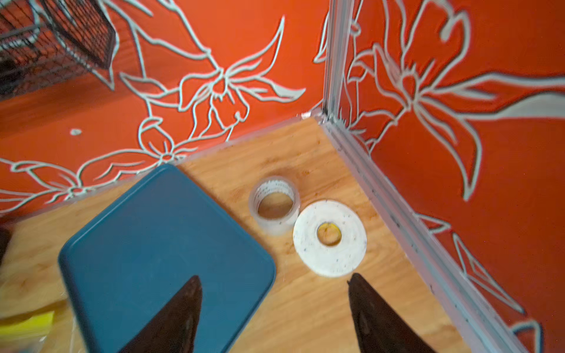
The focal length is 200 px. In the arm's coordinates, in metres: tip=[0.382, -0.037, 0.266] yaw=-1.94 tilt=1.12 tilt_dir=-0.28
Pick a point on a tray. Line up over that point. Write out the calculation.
Tray: pixel (159, 238)
Spot straight below the gripper: (305, 317)
Gap right in the image ≈ -0.275 m
Gap up in the image ≈ 0.117 m
Image right, in the arm's axes = (cos(yaw), sin(yaw)) = (cos(-1.94), sin(-1.94)) = (-0.361, -0.933)
Image up, in the arm's axes = (-sin(yaw), cos(yaw)) = (0.933, -0.361)
Move = gap right × image right + gap up × image up = -0.275 × (-0.361, -0.933) + 0.117 × (0.933, -0.361) = (0.208, 0.214) m
Goal = tip + move = (0.382, -0.037) + (0.208, 0.214) = (0.590, 0.177) m
Length of the move = √(0.208² + 0.214²) = 0.298 m
Lined up already (within 0.02 m)? 0.298 ≥ 0.02, so no
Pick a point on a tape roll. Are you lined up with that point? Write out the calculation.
Tape roll: pixel (274, 189)
Spot straight below the gripper: (305, 317)
Gap right in the image ≈ -0.046 m
Gap up in the image ≈ 0.199 m
Image right, in the arm's axes = (cos(yaw), sin(yaw)) = (cos(-1.94), sin(-1.94)) = (-0.361, -0.933)
Image up, in the arm's axes = (-sin(yaw), cos(yaw)) = (0.933, -0.361)
Move = gap right × image right + gap up × image up = -0.046 × (-0.361, -0.933) + 0.199 × (0.933, -0.361) = (0.202, -0.029) m
Goal = tip + move = (0.382, -0.037) + (0.202, -0.029) = (0.584, -0.066) m
Length of the move = √(0.202² + (-0.029)²) = 0.204 m
Lined up (within 0.02 m)? 0.204 ≥ 0.02, so no
